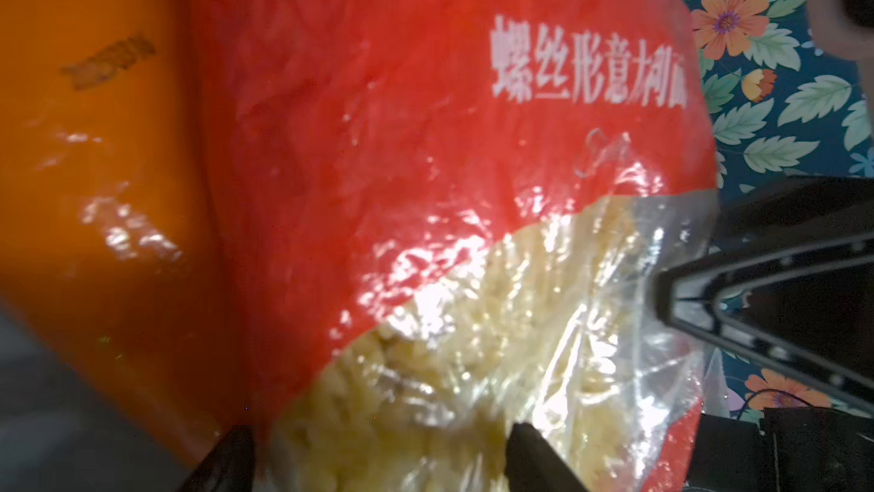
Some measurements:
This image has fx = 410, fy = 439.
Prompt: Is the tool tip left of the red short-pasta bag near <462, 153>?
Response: yes

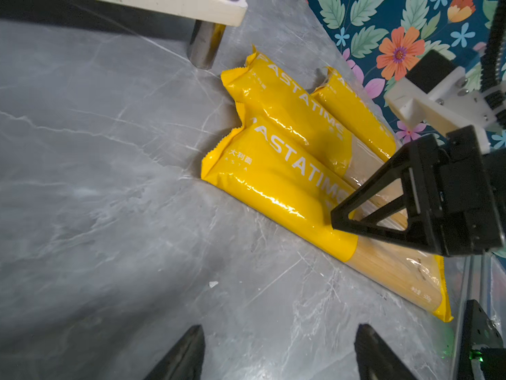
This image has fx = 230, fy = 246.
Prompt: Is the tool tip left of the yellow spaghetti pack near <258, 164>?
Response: no

